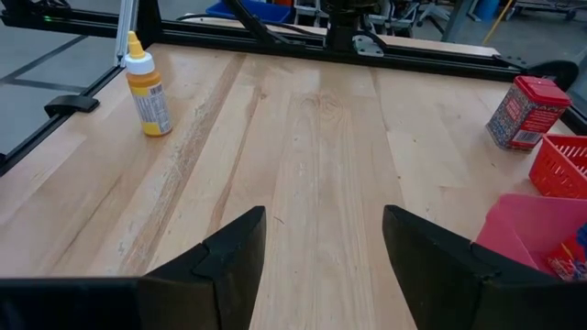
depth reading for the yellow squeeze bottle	32 centimetres
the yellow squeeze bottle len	12 centimetres
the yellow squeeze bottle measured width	4 centimetres
